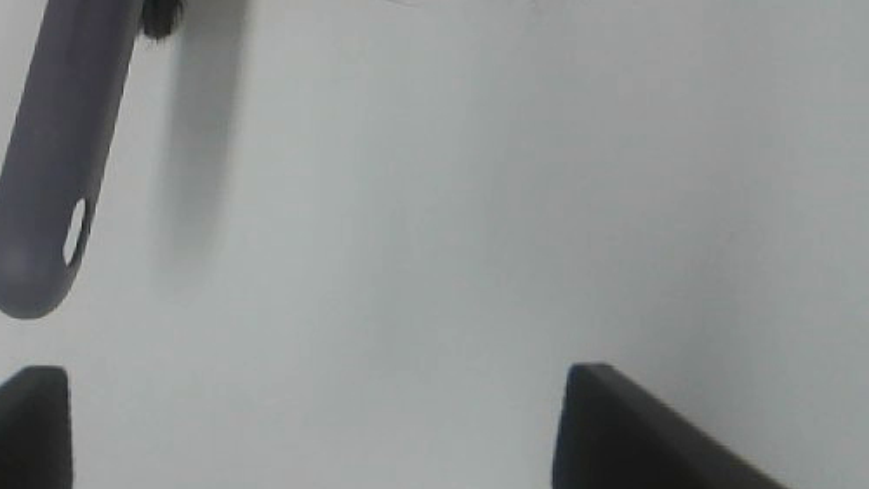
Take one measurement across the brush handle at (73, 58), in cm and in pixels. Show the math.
Actual size ≈ 3.0 cm
Opposite edges: (34, 48), (128, 73)
Size in the image = √((128 - 34)² + (73 - 48)²) = 97 px
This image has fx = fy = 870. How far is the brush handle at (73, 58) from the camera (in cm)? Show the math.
Distance from the camera = focal length · actual size / size in the image = 870 · 3.0 / 97 = 26.9 cm
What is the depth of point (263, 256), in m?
0.403
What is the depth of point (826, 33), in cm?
42.7
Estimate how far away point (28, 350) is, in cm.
39.3
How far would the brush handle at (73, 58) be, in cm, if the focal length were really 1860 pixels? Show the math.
Distance from the camera = focal length · actual size / size in the image = 1860 · 3.0 / 97 = 57.5 cm
